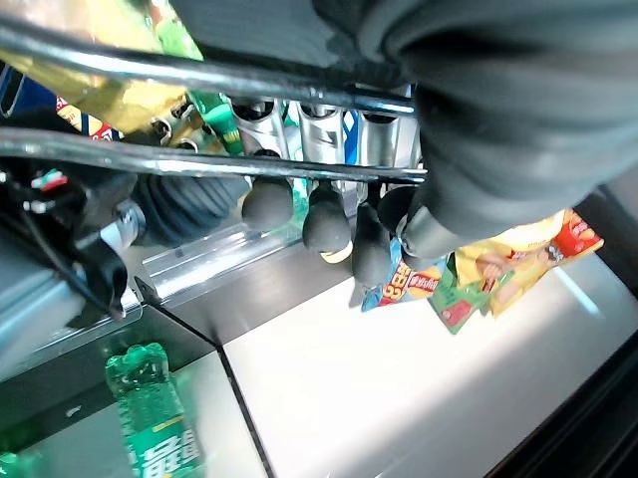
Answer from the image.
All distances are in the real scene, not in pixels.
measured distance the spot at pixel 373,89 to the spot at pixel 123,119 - 8.6 in
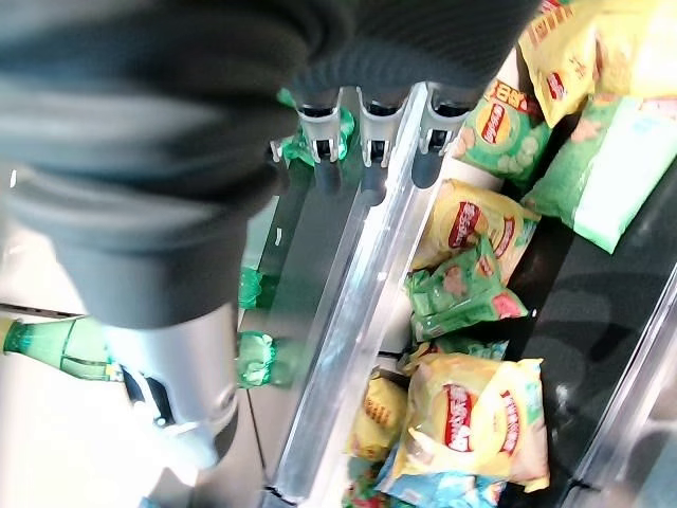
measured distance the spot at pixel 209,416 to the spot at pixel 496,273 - 20.3 in
